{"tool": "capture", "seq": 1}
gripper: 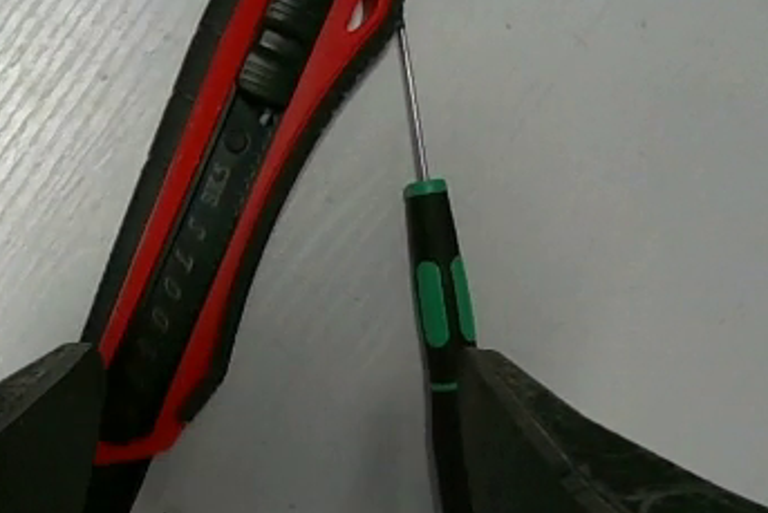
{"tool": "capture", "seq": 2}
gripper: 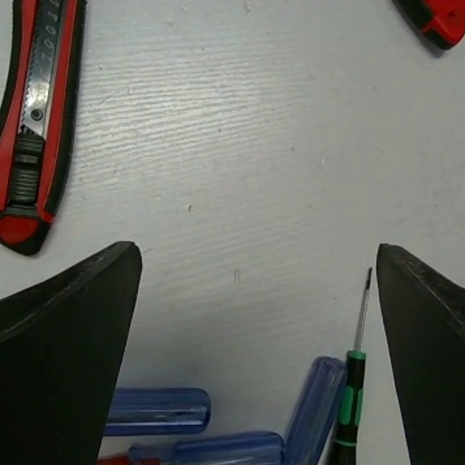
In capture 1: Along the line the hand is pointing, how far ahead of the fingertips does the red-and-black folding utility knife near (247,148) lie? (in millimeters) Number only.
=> 64
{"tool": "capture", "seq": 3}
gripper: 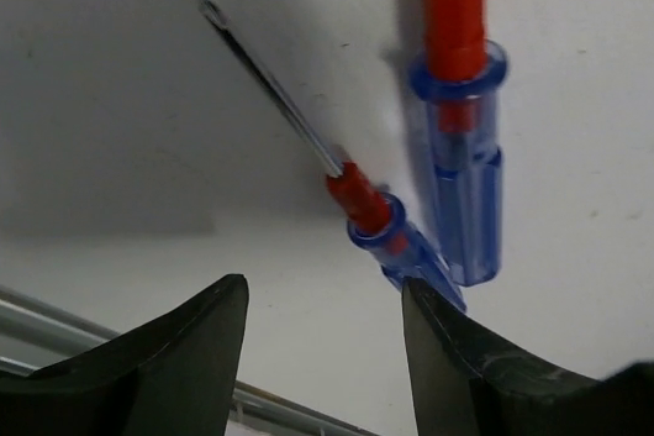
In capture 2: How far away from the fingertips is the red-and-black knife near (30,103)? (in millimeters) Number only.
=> 157
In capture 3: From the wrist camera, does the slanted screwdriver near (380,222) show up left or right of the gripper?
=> right
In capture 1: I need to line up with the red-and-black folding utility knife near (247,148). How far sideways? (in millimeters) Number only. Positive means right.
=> -9
